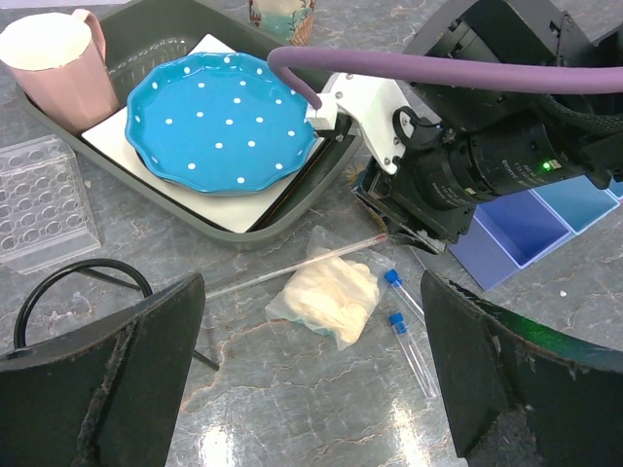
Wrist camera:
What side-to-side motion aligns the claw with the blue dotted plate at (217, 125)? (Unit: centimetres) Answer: 10.4 cm to the left
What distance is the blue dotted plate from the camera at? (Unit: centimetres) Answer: 40.7 cm
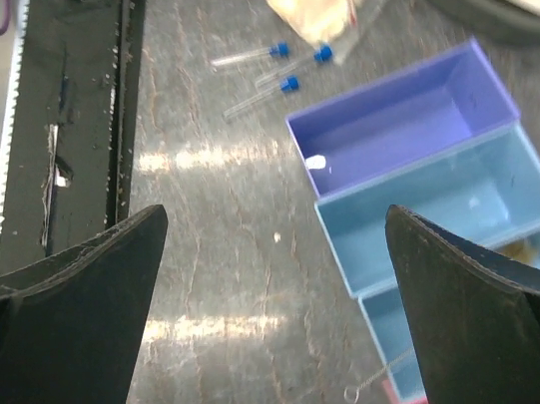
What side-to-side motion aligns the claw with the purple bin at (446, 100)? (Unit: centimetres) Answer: 16.6 cm to the right
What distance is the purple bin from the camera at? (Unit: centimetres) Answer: 37.8 cm
